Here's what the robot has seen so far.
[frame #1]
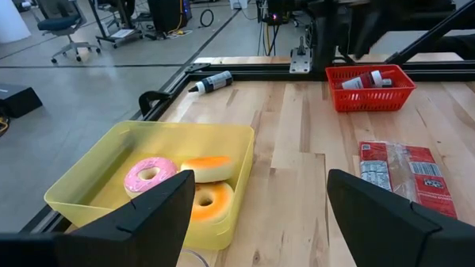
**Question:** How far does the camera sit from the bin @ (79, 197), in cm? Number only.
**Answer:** 38.2

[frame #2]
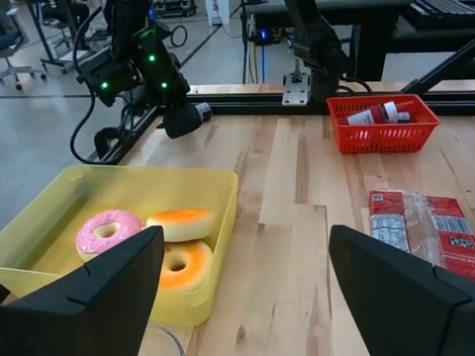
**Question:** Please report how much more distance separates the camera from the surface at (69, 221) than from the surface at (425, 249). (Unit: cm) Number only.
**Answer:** 8.8

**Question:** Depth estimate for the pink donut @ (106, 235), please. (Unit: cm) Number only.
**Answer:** 39.7

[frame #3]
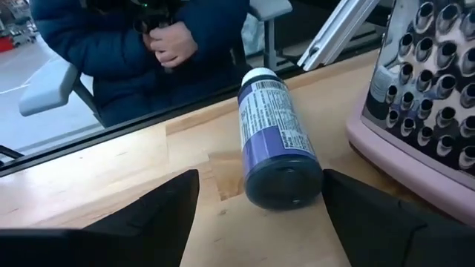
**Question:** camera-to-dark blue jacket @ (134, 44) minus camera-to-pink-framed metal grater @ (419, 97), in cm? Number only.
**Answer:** 47.1

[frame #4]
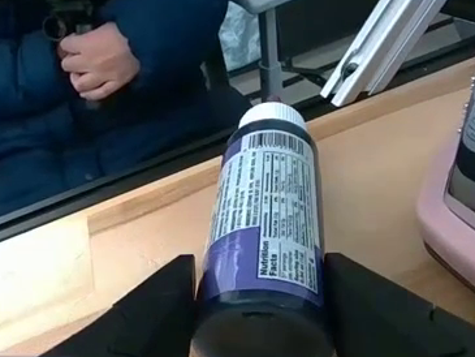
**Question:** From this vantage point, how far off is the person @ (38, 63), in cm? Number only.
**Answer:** 55.5

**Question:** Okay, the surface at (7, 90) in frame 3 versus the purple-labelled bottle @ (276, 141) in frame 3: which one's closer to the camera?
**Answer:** purple-labelled bottle @ (276, 141) in frame 3

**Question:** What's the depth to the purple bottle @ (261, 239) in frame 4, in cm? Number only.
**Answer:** 10.0

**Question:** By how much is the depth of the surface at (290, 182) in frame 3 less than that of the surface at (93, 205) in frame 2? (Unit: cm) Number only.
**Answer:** 37.2

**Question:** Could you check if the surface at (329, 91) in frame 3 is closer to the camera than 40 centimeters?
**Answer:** yes

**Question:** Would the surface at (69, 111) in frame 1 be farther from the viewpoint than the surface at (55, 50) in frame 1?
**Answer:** no

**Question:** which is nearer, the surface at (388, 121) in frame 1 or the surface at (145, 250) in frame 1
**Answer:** surface at (145, 250) in frame 1

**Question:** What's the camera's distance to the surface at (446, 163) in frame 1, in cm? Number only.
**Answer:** 38.9

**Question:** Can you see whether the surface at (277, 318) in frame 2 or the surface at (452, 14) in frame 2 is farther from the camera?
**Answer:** surface at (452, 14) in frame 2

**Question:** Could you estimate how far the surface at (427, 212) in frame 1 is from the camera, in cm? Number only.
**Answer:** 6.7

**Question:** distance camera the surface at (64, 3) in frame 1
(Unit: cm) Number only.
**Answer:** 359.4

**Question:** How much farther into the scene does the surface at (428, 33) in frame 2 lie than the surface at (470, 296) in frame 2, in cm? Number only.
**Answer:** 81.6

